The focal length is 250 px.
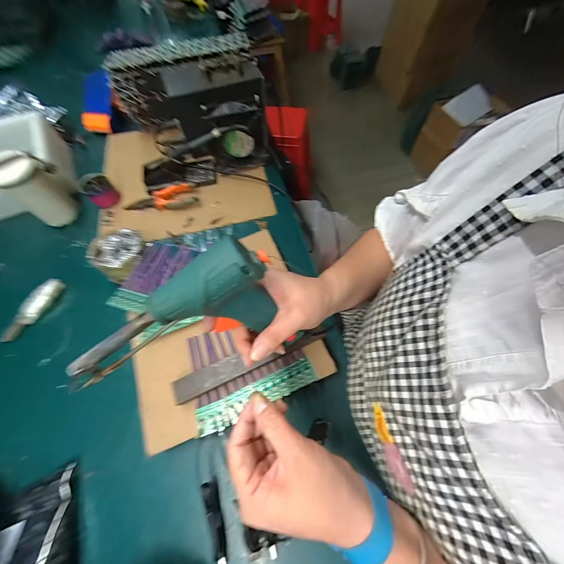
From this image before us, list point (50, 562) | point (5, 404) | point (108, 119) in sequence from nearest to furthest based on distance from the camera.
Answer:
point (50, 562), point (5, 404), point (108, 119)

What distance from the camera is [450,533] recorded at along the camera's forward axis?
0.185m

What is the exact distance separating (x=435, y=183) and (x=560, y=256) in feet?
0.497

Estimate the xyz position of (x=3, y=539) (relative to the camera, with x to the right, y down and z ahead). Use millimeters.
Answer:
(-315, 292, 283)

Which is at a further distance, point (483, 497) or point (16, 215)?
point (16, 215)

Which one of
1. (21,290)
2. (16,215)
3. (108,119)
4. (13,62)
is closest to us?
(21,290)

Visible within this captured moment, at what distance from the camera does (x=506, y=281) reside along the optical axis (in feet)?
0.584

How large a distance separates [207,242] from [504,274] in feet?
1.449

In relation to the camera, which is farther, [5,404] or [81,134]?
[81,134]

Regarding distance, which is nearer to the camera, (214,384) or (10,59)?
(214,384)

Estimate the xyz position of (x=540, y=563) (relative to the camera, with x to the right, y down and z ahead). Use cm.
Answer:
(14.6, 15.9, 14.1)

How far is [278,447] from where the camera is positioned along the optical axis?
0.618ft

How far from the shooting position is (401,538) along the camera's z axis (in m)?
0.194

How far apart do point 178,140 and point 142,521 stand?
2.178 ft

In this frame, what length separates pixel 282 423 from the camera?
19.4 centimetres

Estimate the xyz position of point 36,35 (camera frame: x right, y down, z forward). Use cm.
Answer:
(-94.1, -94.8, 95.9)

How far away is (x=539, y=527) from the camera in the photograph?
0.467 ft

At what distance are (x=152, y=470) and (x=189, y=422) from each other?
0.092 m

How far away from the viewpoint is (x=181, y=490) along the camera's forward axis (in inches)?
12.62

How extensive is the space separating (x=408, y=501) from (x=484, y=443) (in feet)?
0.326

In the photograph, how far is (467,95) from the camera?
57.89 inches

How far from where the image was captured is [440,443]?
0.182 metres

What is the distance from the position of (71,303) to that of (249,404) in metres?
0.422
